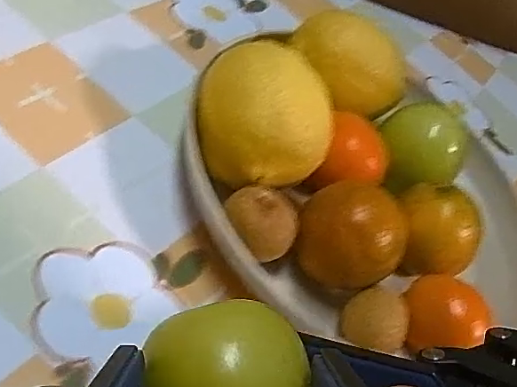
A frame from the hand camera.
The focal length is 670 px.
Relative to the yellowish fruit seen at (x=263, y=104), is the orange seen at (x=352, y=240) on the left or the right in the image?
right
in this photo, which way does the round green apple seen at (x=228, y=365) have to slide to end up at the orange seen at (x=352, y=240): right or left?
right
Against the orange seen at (x=352, y=240), is the round green apple farther from or nearer to the camera? Reply farther or closer.
closer
with the orange seen at (x=352, y=240) as reference, is the yellowish fruit seen at (x=263, y=104) up or down in the image
up
